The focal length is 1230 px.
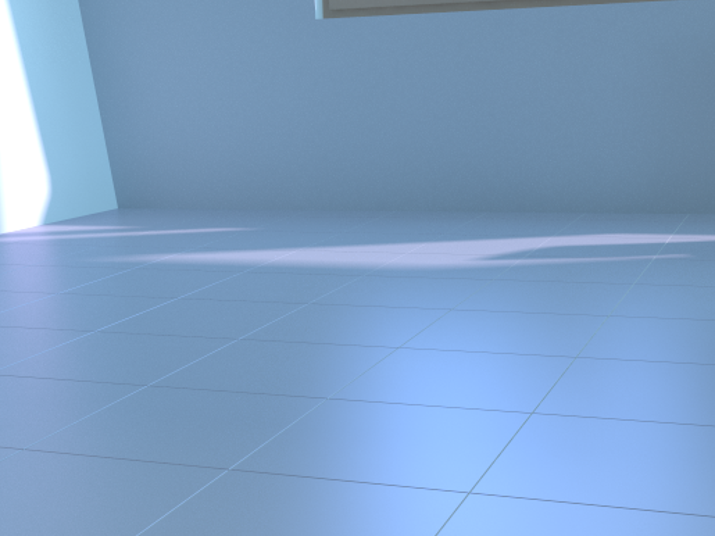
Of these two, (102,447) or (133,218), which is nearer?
(102,447)

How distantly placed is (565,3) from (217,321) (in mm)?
2206

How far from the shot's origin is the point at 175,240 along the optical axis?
408 centimetres

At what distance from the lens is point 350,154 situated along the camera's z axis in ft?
15.4

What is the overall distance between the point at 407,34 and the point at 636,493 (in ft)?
10.4

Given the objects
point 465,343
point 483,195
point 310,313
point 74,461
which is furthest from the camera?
point 483,195

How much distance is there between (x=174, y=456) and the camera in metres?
1.81

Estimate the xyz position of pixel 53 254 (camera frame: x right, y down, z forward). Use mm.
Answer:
(-959, -42, 3861)

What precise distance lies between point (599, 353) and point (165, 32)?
299 centimetres

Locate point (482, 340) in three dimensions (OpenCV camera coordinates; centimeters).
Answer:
(25, 15, 250)

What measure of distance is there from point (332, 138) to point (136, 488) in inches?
124

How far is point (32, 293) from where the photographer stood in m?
3.19

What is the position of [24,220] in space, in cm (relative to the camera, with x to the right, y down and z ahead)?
(-123, -18, 453)

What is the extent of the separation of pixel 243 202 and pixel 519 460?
10.7ft

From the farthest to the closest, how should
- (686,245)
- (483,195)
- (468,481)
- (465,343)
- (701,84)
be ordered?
(483,195), (701,84), (686,245), (465,343), (468,481)

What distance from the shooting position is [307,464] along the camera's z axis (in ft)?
5.77

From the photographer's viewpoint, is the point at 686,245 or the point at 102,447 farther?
the point at 686,245

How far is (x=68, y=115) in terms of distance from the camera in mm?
4830

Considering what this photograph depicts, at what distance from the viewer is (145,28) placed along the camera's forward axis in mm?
4906

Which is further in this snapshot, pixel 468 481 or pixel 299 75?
pixel 299 75

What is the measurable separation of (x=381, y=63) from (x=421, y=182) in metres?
0.46

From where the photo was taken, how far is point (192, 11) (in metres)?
4.83

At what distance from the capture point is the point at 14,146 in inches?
176
